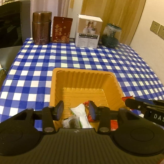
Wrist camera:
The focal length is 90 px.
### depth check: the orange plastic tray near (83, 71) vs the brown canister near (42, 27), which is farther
the brown canister

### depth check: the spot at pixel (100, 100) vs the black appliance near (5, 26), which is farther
the black appliance near (5, 26)

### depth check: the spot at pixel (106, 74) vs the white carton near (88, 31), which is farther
the white carton near (88, 31)

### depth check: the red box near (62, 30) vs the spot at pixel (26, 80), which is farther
the red box near (62, 30)

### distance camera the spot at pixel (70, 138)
0.052 m

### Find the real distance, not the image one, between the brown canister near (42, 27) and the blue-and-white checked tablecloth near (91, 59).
0.324 m

